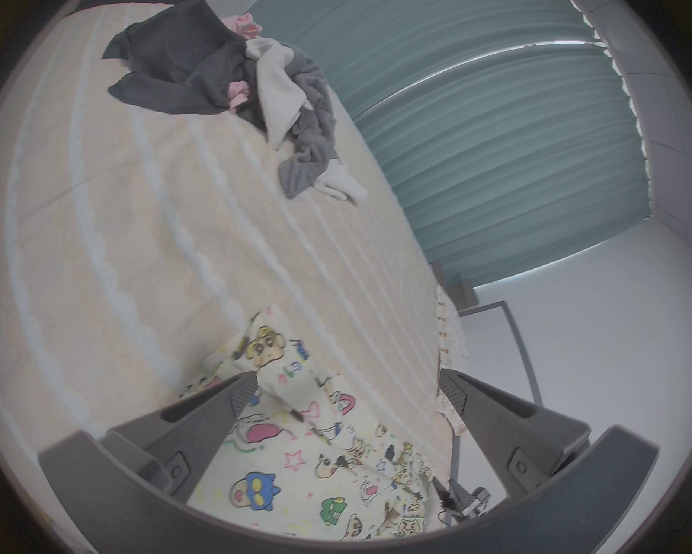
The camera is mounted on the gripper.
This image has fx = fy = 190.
Range to the spot at pixel (322,168)?
1: 218 mm
2: 149 mm
3: 320 mm
4: 468 mm
3

Range to the spot at pixel (200,168)?
1: 172 mm
2: 83 mm
3: 120 mm
4: 58 mm
1

Range to the spot at pixel (223,219)?
1: 327 mm
2: 185 mm
3: 105 mm
4: 59 mm
2

Range to the spot at pixel (343,328)?
1: 194 mm
2: 287 mm
3: 424 mm
4: 131 mm
2

Range to the spot at pixel (397,156)?
1: 138 mm
2: 578 mm
3: 283 mm
4: 1182 mm
4

Range to the spot at pixel (482,185)?
1: 4498 mm
2: 1108 mm
3: 1768 mm
4: 2820 mm
2

distance camera the spot at pixel (461,295)
1: 769 mm
2: 1450 mm
2

Can you estimate how far the spot at pixel (223,219) is from the spot at pixel (461,295)?
1: 1684 mm
2: 3610 mm
1

